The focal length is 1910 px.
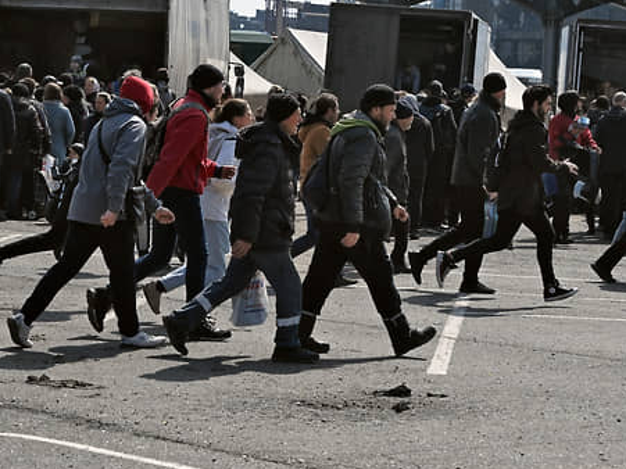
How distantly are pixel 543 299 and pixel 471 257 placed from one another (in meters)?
0.68

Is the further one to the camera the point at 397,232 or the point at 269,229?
the point at 397,232

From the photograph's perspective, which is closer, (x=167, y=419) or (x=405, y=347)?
(x=167, y=419)

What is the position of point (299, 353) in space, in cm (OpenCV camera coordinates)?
(-8, 71, 1139)

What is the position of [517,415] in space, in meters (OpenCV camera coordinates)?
(1.03, 0.92, 9.72)

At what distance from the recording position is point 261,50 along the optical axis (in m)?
72.9

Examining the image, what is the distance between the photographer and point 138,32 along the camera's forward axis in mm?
31997

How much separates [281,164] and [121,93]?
1072 mm

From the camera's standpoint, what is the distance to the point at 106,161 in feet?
36.6

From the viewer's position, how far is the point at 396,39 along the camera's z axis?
96.9 feet

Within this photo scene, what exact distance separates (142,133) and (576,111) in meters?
13.2

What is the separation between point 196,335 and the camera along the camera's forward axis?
40.1ft

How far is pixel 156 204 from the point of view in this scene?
36.9 ft

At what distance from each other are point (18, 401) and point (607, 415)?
300 centimetres

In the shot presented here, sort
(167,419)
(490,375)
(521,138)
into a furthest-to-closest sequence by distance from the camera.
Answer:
1. (521,138)
2. (490,375)
3. (167,419)

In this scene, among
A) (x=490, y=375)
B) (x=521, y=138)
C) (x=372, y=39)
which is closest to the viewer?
(x=490, y=375)

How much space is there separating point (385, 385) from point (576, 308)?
4.92 m

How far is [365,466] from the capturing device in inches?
325

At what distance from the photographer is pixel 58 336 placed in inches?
482

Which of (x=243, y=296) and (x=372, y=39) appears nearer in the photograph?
(x=243, y=296)

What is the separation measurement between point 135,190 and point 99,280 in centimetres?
474

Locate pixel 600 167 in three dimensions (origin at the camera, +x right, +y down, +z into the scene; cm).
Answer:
(348, -82, 2320)

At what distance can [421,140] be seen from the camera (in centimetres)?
2069
